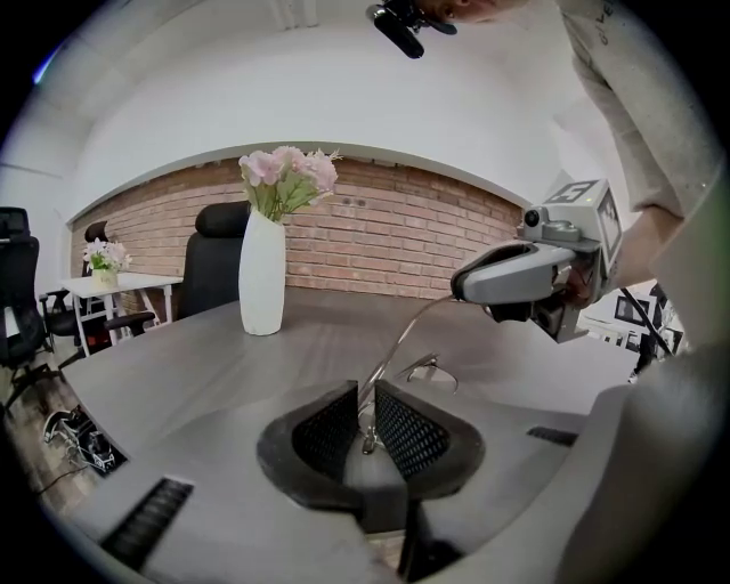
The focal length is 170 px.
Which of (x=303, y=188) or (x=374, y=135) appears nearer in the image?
(x=303, y=188)

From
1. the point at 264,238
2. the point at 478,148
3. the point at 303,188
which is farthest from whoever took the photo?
the point at 478,148

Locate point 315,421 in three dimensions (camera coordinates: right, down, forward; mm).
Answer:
(-22, 56, 62)

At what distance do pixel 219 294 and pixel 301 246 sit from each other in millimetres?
446

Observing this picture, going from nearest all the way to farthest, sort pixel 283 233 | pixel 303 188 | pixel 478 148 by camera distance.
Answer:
pixel 303 188 → pixel 283 233 → pixel 478 148

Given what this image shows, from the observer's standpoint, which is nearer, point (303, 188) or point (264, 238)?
point (303, 188)

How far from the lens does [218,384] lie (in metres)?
0.124

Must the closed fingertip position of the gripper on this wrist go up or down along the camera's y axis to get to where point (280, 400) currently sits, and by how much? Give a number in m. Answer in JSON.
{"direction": "down", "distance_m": 0.050}

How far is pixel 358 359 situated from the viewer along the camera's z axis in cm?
22.2

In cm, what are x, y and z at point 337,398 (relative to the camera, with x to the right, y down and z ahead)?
(-1.6, 5.6, 8.0)

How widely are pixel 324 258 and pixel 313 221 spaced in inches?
7.53

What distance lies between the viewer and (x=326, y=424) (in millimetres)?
69

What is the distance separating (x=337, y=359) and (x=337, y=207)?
0.778 metres

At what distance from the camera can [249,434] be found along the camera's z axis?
3.87 inches

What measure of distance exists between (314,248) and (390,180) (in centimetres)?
52.7

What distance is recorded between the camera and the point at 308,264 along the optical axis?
2.679 ft

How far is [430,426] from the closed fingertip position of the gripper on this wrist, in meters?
0.055

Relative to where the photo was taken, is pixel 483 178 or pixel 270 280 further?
pixel 483 178

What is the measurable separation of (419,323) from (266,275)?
1.166ft

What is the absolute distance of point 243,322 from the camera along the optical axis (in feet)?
0.784

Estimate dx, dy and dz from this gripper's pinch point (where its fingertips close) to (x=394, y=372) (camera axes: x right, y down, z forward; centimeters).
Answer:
(2.4, 4.6, 8.6)

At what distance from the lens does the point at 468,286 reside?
0.121m

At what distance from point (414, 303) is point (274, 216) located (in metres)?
0.611

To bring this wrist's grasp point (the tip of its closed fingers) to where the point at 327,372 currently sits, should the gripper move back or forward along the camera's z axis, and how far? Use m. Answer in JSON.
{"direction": "forward", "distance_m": 0.074}

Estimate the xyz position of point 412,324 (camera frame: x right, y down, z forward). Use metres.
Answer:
(0.096, 0.073, 0.360)

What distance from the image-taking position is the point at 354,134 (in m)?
0.625

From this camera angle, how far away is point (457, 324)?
1.450 ft
